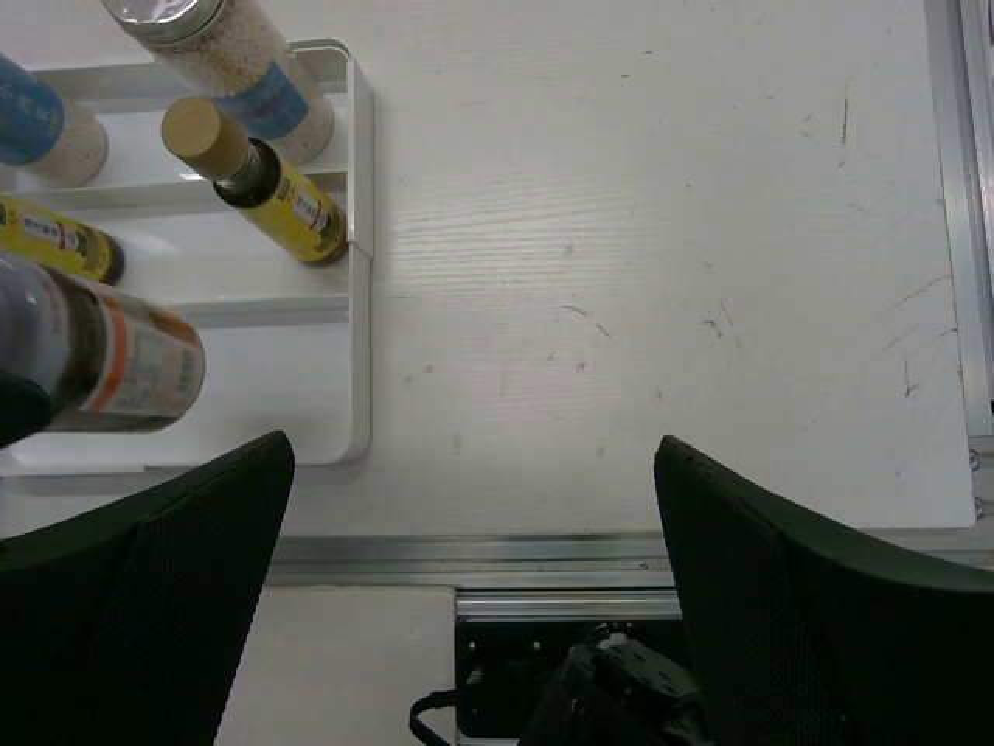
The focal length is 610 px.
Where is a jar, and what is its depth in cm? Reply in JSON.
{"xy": [53, 139], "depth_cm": 38.6}
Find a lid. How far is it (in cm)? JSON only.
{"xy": [202, 135], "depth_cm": 25.7}
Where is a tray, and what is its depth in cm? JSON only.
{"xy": [284, 325], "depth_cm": 40.5}
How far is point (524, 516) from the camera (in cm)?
38.3
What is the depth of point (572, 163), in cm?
39.8
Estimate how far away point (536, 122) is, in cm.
40.3
